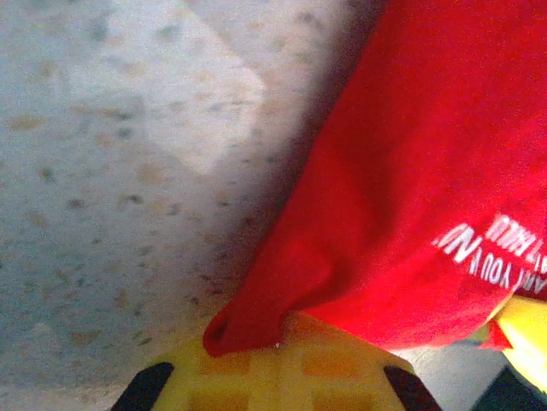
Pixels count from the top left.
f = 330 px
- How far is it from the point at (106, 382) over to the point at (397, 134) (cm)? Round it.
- About 8cm apart.
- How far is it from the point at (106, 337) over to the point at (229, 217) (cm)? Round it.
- About 3cm apart.
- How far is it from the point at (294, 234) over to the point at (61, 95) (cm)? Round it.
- About 5cm apart.
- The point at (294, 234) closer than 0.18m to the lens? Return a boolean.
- true
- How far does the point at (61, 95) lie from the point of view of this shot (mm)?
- Looks like 44mm.
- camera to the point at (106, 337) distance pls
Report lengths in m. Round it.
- Maybe 0.07m.
